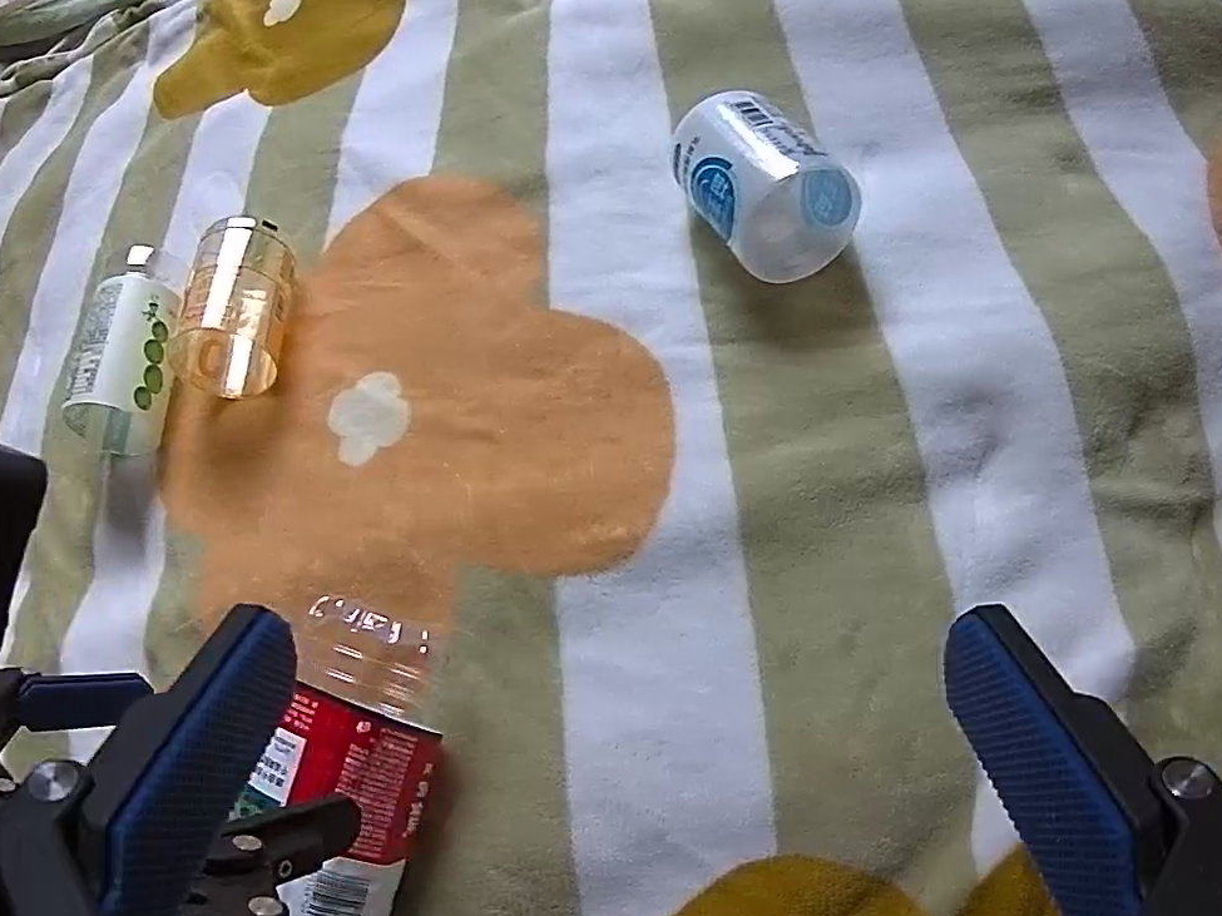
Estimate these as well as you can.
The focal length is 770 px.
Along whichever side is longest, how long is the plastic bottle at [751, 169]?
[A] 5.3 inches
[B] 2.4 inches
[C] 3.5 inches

C

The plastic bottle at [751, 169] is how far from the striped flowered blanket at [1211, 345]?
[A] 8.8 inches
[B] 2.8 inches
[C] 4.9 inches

A

